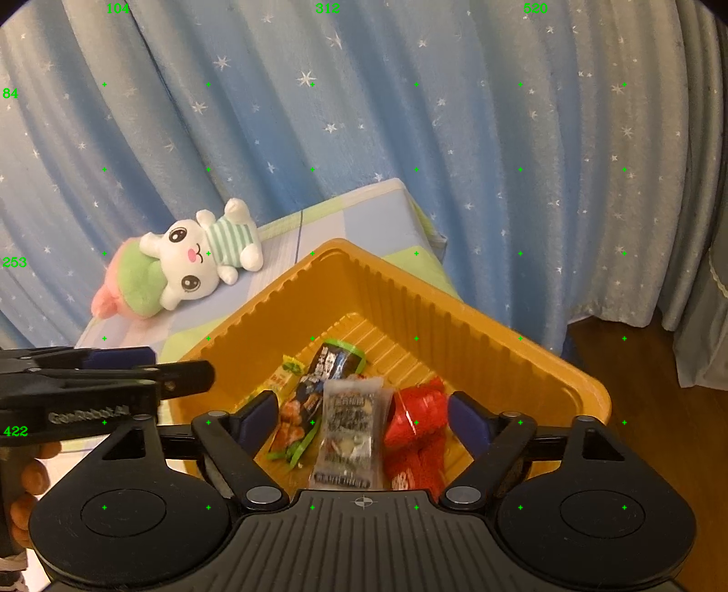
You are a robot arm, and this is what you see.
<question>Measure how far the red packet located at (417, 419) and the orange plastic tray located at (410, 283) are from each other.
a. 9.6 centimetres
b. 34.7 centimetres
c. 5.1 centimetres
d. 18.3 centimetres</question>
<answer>a. 9.6 centimetres</answer>
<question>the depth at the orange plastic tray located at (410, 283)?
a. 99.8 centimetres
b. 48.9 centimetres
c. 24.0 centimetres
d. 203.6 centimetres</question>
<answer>c. 24.0 centimetres</answer>
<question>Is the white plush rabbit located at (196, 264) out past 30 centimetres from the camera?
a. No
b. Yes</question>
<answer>b. Yes</answer>
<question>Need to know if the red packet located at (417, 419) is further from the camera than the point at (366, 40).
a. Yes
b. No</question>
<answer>b. No</answer>
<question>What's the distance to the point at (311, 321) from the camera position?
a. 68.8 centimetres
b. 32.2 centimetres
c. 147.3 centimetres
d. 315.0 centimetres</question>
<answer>b. 32.2 centimetres</answer>
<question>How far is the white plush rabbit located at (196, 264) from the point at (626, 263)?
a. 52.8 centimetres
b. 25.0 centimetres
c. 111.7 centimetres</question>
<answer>c. 111.7 centimetres</answer>
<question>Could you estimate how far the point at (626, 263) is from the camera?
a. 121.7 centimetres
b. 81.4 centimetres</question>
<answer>b. 81.4 centimetres</answer>
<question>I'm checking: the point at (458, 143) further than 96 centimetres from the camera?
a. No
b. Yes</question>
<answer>a. No</answer>
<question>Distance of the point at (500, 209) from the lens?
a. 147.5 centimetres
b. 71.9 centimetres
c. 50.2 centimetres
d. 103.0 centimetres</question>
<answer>b. 71.9 centimetres</answer>
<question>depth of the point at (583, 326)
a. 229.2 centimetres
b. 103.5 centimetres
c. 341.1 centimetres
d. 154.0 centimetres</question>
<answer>b. 103.5 centimetres</answer>
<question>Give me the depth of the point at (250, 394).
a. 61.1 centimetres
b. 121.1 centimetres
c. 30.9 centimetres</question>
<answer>c. 30.9 centimetres</answer>
